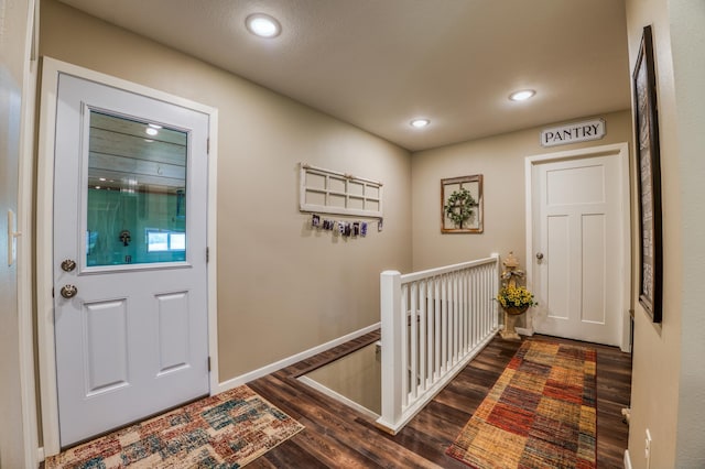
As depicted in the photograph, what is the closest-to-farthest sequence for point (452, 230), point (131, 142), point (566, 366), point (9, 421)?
point (9, 421) < point (131, 142) < point (566, 366) < point (452, 230)

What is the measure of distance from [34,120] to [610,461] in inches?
136

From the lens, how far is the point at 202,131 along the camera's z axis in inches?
82.3

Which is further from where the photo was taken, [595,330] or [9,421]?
[595,330]

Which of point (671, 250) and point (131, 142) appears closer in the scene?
point (671, 250)

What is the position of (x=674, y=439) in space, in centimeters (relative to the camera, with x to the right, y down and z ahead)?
(84, 54, 75)

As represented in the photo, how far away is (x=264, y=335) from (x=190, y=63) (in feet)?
7.04

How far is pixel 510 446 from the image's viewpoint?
1608 mm

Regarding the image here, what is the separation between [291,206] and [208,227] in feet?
2.51

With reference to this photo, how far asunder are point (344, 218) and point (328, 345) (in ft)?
4.42

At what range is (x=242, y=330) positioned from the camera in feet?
7.50

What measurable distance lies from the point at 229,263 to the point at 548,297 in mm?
3446

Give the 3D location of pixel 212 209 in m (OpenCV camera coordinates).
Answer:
(-1.04, -0.18, 2.12)

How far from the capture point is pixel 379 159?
12.3 ft

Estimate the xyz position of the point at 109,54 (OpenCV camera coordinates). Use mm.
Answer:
(-1444, -1071, 1707)

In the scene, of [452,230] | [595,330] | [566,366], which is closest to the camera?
[566,366]

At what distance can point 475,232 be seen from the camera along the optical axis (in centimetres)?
377

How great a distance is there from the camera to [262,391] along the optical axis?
2.17 metres

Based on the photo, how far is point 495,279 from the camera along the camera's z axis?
3439mm

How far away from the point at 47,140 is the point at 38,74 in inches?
13.1

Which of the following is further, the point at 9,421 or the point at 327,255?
the point at 327,255

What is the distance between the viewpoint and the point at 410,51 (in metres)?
1.97

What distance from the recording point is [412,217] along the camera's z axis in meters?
4.36
